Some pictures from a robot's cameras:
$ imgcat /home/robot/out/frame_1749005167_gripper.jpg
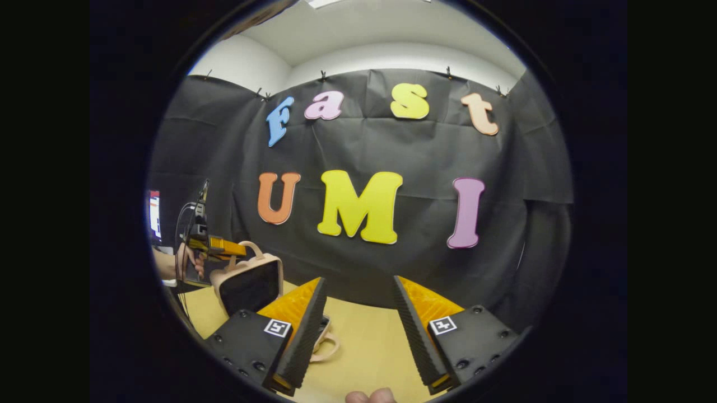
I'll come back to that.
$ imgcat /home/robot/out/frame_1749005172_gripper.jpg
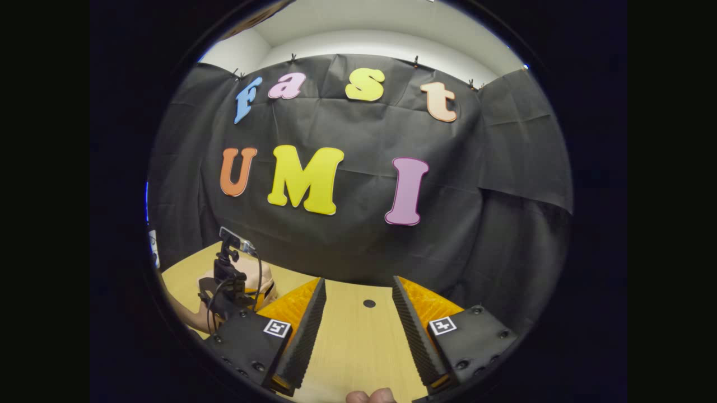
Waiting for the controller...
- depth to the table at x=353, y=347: 18.1 inches
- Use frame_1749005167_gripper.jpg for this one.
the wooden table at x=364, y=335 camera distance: 22.8 inches
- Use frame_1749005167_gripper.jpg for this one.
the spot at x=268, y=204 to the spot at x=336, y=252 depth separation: 6.7 inches
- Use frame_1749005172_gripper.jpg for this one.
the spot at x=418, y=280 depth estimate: 34.0 inches
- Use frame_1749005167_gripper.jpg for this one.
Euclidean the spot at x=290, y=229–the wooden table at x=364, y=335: 28.5 inches
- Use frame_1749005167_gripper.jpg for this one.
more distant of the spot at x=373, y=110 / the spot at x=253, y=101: the spot at x=253, y=101
